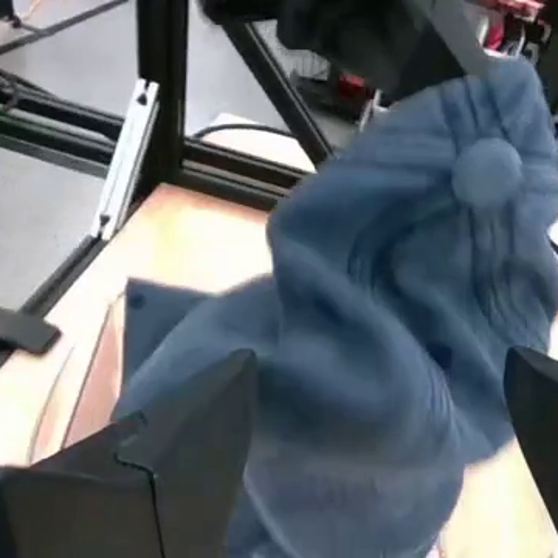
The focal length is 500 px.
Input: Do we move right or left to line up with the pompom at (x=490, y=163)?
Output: Right.
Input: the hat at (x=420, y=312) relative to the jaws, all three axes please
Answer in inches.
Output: Right: 0.5 inches / up: 0.3 inches / forward: 0.6 inches.
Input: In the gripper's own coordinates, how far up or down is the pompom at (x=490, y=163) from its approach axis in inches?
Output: Up: 1.6 inches.
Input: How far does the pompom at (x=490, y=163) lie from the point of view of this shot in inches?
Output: About 4.5 inches.
